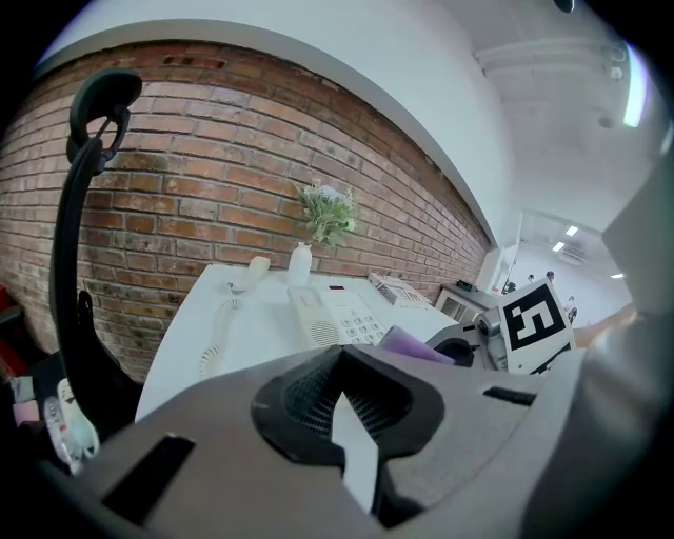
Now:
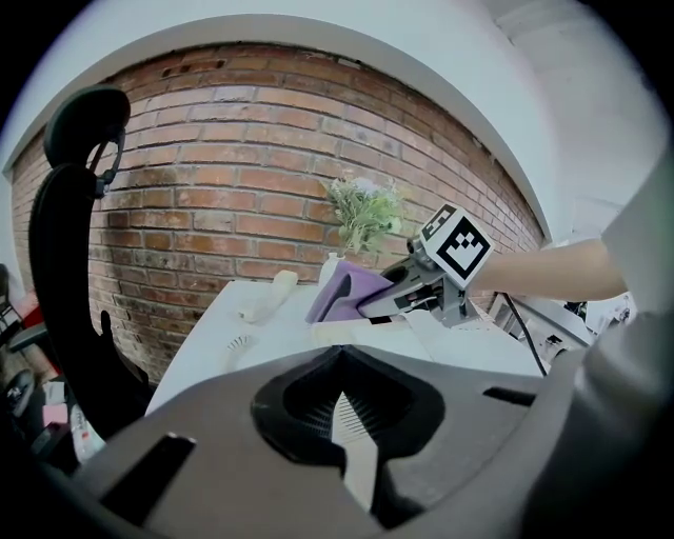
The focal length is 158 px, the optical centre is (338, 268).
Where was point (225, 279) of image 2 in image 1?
[204, 263]
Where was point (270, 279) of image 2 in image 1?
[245, 264]
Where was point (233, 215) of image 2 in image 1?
[217, 205]
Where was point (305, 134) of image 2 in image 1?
[286, 143]
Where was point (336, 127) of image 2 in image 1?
[311, 141]
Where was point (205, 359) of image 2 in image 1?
[202, 318]
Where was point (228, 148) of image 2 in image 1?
[218, 146]
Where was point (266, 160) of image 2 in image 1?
[251, 161]
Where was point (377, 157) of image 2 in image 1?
[341, 169]
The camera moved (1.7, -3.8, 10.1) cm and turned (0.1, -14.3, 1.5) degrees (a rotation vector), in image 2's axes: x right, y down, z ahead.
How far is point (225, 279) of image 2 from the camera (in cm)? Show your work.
In image 1: (204, 263)
Lens distortion: too large to triangulate
Depth ≈ 39.6 cm
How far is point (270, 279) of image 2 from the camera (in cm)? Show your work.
In image 1: (245, 264)
Lens distortion: too large to triangulate
Depth ≈ 43.3 cm
